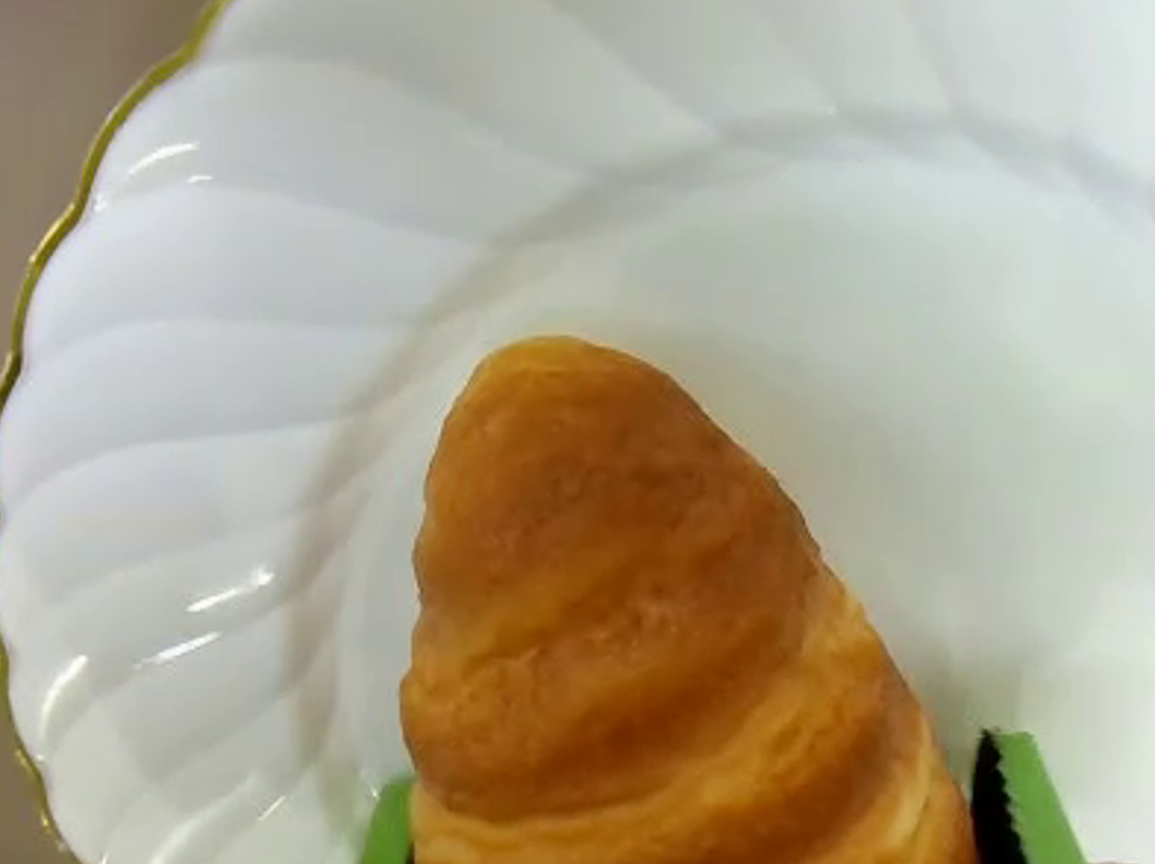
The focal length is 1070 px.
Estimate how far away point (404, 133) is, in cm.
9.9
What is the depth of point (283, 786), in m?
0.13
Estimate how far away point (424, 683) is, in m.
0.11
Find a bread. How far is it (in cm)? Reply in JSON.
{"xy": [697, 859], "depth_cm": 10.1}
